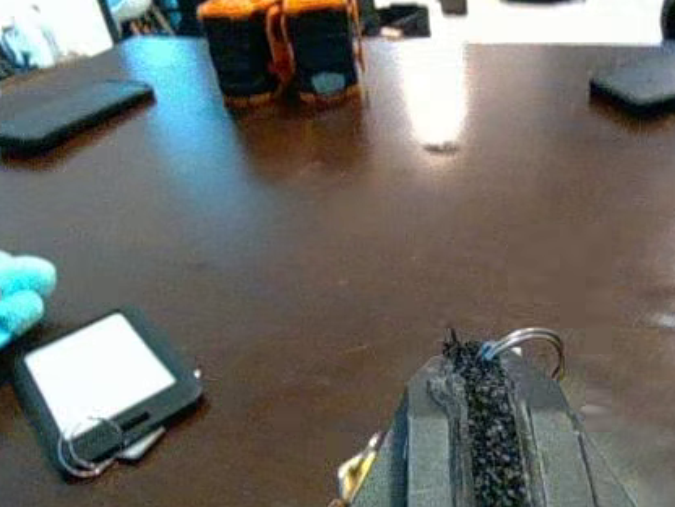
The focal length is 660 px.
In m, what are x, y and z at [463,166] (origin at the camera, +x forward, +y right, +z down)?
(0.459, 0.088, -0.060)

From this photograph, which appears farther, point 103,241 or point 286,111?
point 286,111

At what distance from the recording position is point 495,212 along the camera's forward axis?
1.310 feet

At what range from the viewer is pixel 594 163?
0.430 m

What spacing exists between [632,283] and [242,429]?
0.203m

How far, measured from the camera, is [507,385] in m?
0.090

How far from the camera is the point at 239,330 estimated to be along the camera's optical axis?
1.137ft

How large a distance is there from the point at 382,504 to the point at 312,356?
0.246m

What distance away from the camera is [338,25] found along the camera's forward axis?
1.933 feet

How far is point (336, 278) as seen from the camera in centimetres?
37.1

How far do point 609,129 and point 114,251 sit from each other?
1.163 feet

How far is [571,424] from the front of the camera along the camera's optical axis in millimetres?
81

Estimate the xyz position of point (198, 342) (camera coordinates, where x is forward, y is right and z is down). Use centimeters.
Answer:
(34.4, -7.1, 4.6)

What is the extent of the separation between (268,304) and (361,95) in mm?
313

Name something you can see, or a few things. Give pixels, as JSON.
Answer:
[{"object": "thin metal ring", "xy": [533, 342]}]

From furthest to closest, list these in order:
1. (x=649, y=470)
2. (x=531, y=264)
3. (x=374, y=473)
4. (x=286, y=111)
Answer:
(x=286, y=111) → (x=531, y=264) → (x=649, y=470) → (x=374, y=473)

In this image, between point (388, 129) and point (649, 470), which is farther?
point (388, 129)

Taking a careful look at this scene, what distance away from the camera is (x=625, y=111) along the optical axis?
0.489 meters
